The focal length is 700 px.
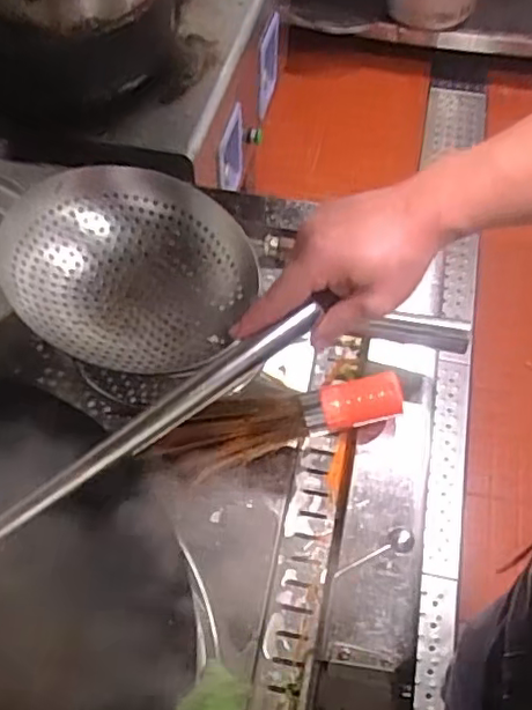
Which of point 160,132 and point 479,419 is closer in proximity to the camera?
point 160,132

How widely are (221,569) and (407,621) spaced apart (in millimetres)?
185

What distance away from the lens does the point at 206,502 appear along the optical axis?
2.345ft

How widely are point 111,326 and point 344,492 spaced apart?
32.0 cm

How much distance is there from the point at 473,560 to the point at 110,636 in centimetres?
132.1

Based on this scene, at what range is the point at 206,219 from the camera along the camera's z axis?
864 millimetres

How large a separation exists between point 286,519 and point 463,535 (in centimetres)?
98.4

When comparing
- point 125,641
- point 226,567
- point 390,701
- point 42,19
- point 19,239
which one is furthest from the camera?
point 42,19

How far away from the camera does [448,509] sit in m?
1.586

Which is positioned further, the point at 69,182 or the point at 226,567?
the point at 69,182

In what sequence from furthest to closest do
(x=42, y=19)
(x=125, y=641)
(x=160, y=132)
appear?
(x=42, y=19) > (x=160, y=132) > (x=125, y=641)

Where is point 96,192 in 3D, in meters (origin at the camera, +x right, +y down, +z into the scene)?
(-0.198, -0.188, 0.838)

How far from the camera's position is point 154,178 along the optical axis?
0.848 metres

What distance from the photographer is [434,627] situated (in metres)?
1.398

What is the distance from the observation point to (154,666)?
13.31 inches

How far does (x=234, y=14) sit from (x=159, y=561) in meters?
1.070

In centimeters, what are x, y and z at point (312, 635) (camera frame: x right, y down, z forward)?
(4.4, 26.4, 63.3)

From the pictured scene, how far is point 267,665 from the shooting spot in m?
0.614

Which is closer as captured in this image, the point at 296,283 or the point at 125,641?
the point at 125,641

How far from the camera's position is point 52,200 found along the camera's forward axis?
2.685ft

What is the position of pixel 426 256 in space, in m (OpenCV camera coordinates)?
(0.103, -0.063, 0.454)

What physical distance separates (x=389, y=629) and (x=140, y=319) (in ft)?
1.447

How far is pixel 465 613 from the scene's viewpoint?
57.00 inches
